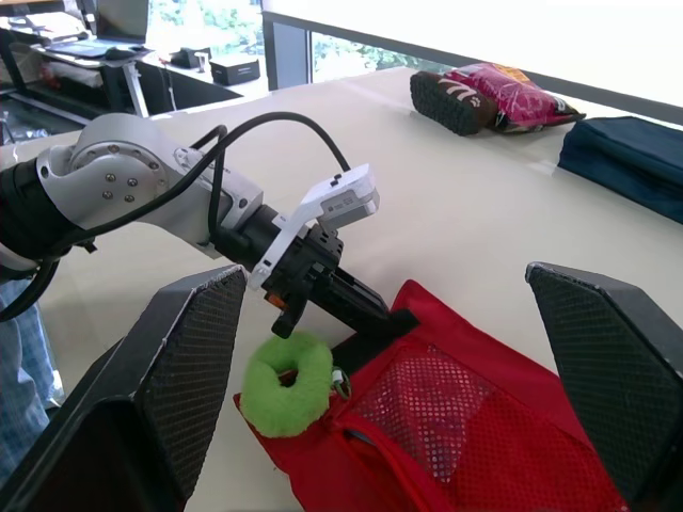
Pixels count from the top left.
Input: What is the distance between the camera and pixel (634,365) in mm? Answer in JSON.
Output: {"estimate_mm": 65}
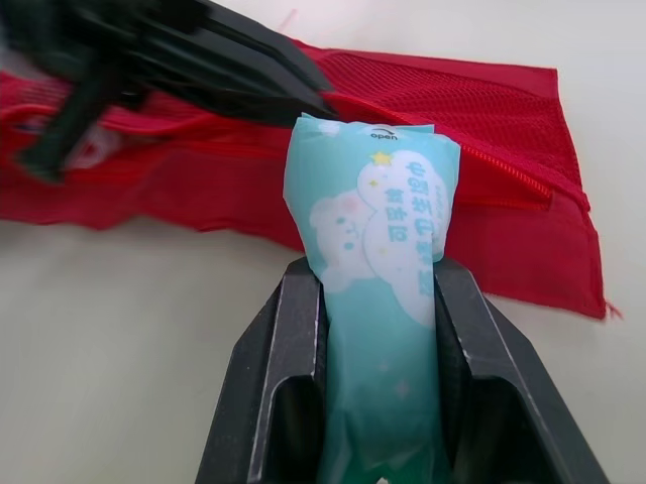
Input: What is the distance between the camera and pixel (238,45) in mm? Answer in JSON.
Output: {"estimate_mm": 137}
